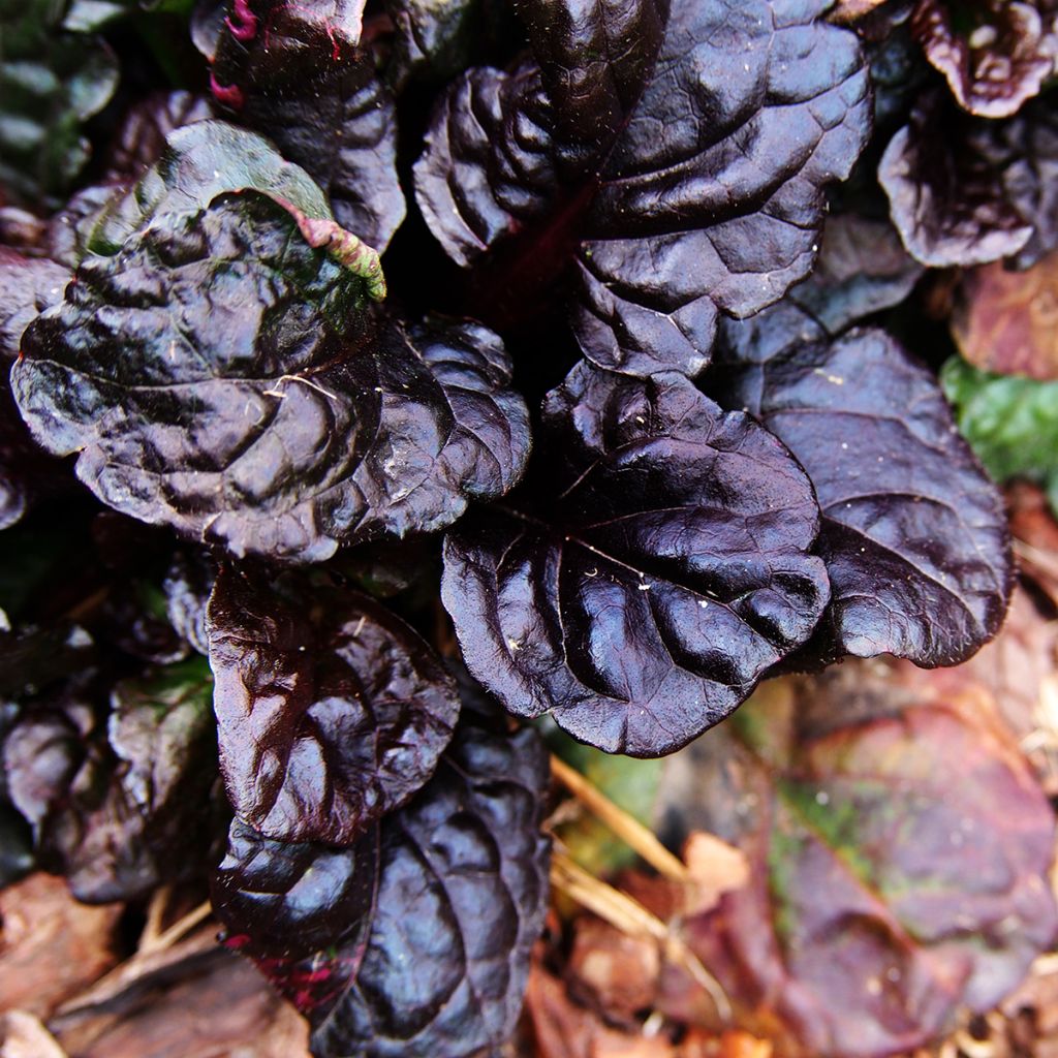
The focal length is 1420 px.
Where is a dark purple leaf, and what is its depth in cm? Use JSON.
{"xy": [262, 390], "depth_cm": 16.6}
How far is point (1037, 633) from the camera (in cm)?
24.9
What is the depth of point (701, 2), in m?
0.176
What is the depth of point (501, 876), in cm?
19.7
